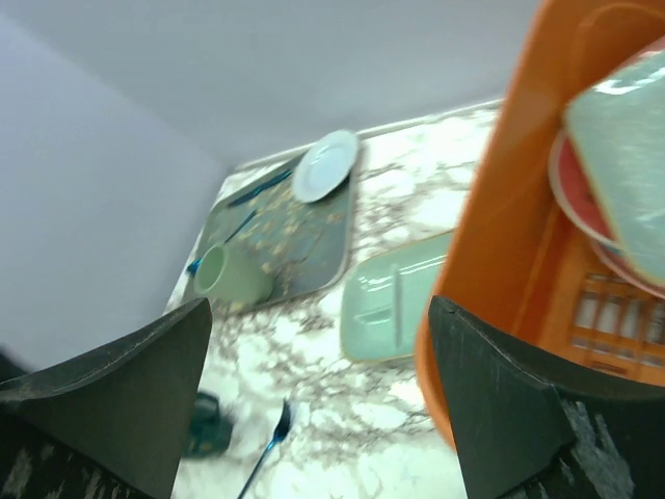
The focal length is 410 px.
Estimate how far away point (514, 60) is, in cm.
48.6
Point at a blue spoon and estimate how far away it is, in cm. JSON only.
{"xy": [283, 426], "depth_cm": 52.1}
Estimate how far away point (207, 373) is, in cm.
70.1
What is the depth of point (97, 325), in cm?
87.8
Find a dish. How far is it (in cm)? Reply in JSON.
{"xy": [389, 288], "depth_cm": 50.4}
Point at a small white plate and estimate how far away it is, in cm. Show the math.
Location: (328, 161)
Edge pixels: (294, 197), (356, 135)
Size in pixels = √((356 - 294)² + (197 - 135)²) = 88 px
Physical size ≈ 15.0 cm
Distance from the camera = focal length × physical size / size in pixels = 410 × 15.0 / 88 = 69.9 cm
